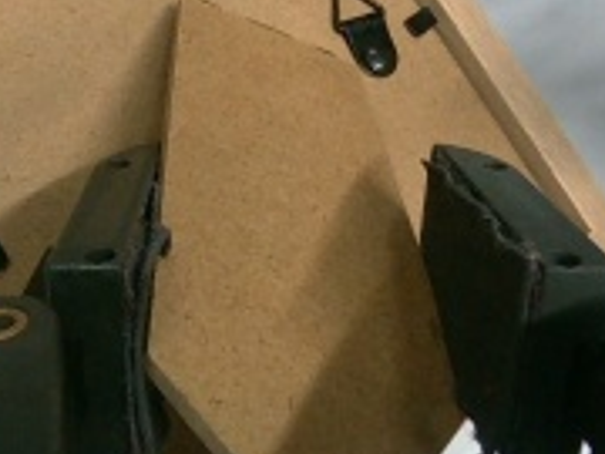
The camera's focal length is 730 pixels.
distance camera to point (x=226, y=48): 0.105 metres
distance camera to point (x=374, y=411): 0.081 metres
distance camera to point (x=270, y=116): 0.100 metres
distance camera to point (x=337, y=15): 0.129 metres
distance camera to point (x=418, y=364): 0.088 metres
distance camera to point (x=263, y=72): 0.106 metres
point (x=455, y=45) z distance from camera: 0.142 metres
